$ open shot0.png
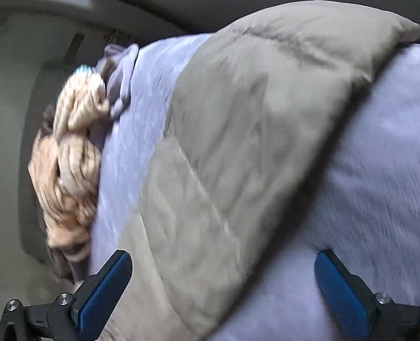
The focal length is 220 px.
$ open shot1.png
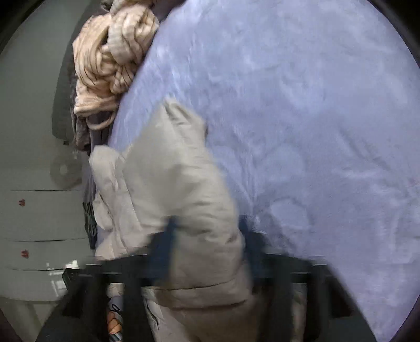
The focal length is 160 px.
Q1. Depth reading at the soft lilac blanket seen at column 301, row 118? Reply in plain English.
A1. That's 8.2 centimetres.

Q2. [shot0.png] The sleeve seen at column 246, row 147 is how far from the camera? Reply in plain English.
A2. It's 11.0 centimetres away.

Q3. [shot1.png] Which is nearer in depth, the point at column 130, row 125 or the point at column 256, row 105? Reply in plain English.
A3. The point at column 256, row 105 sits closer.

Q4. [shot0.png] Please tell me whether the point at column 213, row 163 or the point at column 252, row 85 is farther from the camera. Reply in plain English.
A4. The point at column 213, row 163.

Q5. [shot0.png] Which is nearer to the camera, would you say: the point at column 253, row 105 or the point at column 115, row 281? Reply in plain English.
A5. Going with the point at column 115, row 281.

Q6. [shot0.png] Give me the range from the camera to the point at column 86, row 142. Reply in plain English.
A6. It's 47.2 centimetres away.

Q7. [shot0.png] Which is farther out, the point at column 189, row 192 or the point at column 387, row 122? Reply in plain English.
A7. Probably the point at column 189, row 192.

